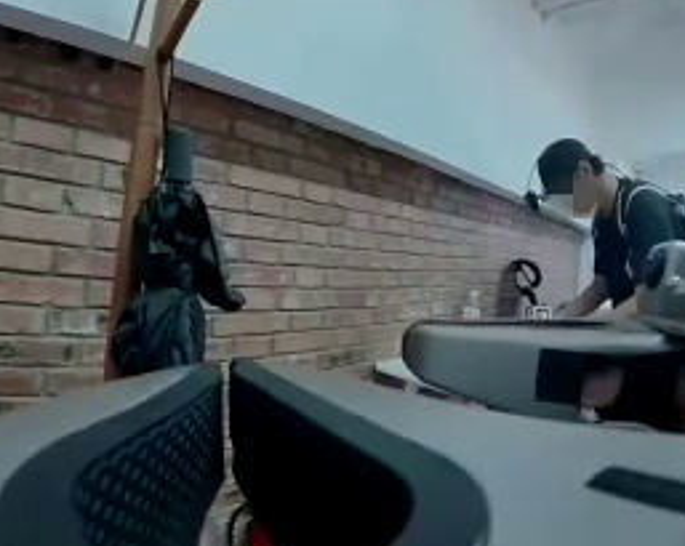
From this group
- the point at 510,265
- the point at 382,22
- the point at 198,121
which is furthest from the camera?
the point at 510,265

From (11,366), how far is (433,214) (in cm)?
146.2

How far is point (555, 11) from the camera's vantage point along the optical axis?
8.115 feet

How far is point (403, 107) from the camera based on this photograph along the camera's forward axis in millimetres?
1190

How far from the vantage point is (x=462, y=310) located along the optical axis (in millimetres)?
1899

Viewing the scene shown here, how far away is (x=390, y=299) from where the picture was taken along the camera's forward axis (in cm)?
143.7

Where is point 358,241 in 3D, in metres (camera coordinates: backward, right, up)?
(-1.268, 0.050, 0.096)

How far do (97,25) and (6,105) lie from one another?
0.741 ft

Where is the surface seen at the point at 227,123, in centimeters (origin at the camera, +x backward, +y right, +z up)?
(-85.4, -25.3, 34.0)

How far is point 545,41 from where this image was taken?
2597mm

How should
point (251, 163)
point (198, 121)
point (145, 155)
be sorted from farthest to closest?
point (251, 163) > point (198, 121) > point (145, 155)

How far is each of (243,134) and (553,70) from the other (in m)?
2.778

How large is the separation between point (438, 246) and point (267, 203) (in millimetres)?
902

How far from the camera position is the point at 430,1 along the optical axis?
132.0 centimetres

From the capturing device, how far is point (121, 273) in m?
0.381

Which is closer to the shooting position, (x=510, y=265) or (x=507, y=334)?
(x=507, y=334)

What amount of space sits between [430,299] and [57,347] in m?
1.331

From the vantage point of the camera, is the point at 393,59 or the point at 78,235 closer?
the point at 78,235

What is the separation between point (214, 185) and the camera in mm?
848

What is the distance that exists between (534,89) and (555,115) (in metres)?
0.521

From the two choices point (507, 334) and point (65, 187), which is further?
point (65, 187)

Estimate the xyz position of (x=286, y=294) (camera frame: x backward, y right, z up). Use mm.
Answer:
(-1057, -141, -57)

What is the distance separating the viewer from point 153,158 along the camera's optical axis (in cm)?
38.0
